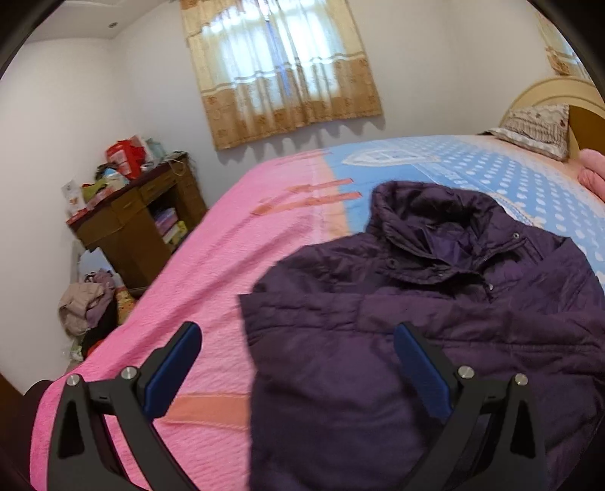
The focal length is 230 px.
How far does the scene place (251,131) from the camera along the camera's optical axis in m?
1.718

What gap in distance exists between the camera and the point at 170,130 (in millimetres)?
1734

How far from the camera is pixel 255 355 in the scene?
194 millimetres

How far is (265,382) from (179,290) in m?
0.245

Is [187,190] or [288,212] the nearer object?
[288,212]

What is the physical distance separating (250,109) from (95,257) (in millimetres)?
1627

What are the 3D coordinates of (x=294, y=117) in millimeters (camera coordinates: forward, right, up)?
(1642, -6, 1117)

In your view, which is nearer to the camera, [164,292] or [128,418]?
[128,418]

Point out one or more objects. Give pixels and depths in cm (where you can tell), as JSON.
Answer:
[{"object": "dark purple padded jacket", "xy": [435, 321]}, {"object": "pillow", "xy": [537, 128]}, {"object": "curtained window", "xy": [284, 72]}, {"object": "cluttered brown cabinet", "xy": [140, 212], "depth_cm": 125.7}]

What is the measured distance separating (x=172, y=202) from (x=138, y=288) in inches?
32.15

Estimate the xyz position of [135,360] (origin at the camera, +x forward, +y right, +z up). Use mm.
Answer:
(229, -210, -139)

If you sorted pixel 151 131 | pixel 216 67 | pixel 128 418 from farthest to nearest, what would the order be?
1. pixel 151 131
2. pixel 216 67
3. pixel 128 418

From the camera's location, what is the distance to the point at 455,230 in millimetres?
282

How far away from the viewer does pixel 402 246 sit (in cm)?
23.7

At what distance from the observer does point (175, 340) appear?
88 millimetres

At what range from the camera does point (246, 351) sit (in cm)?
23.3

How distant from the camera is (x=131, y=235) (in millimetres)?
1164

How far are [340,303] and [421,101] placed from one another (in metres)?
2.176
